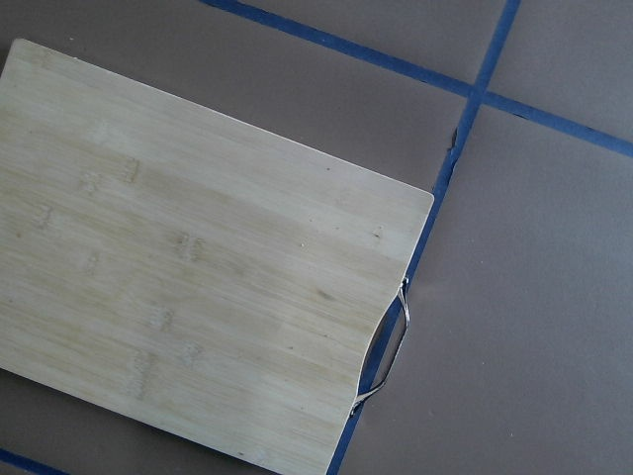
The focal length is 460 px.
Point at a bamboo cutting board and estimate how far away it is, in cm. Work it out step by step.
Pixel: (199, 277)
Edges: (113, 410), (225, 116)
Size in pixels = √((225 - 113)² + (410 - 116)²) = 315 px
Real size ≈ 24.1 cm
Distance = focal length × real size / size in pixels = 460 × 24.1 / 315 = 35.2 cm
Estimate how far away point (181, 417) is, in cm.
35.0
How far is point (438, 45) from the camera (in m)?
0.350
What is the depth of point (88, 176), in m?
0.346
